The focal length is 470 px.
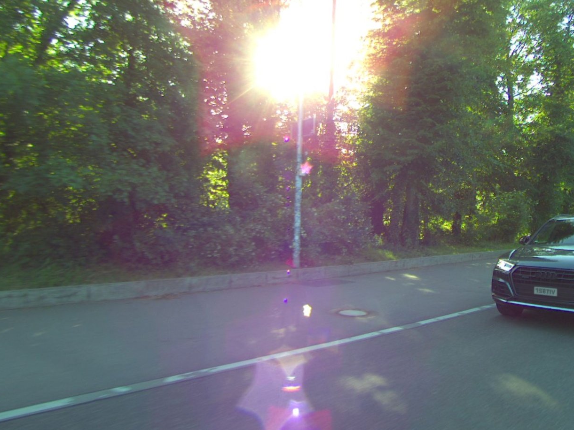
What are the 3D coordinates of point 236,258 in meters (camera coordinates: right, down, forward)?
(-1.16, 0.98, 10.80)

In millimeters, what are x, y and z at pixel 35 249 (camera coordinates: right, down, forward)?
(-5078, 663, 9401)

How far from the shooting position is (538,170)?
30942 mm

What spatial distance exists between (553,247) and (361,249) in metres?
7.75

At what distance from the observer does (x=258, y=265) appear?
11580 mm

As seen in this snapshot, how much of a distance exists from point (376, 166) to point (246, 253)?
897cm

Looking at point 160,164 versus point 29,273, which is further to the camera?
point 160,164

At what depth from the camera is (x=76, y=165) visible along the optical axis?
8.23 m

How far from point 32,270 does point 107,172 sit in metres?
2.36

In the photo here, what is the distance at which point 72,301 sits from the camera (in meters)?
8.24

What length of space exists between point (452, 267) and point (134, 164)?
34.3 ft

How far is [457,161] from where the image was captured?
19932 mm

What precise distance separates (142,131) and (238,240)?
3.22 m

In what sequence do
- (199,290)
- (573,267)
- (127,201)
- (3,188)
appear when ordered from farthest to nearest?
(199,290), (127,201), (3,188), (573,267)

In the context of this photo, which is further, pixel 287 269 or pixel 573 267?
pixel 287 269

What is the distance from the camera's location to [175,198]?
11.2 m

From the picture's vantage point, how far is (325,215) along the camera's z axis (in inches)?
539

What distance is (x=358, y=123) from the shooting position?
19493mm

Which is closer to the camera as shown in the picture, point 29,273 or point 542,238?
point 542,238

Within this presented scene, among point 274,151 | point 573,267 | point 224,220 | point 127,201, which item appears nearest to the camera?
point 573,267

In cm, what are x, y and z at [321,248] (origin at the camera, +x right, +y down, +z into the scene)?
(105, 98, 1419)

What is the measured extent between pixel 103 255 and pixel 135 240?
733mm

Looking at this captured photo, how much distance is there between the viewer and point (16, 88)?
275 inches
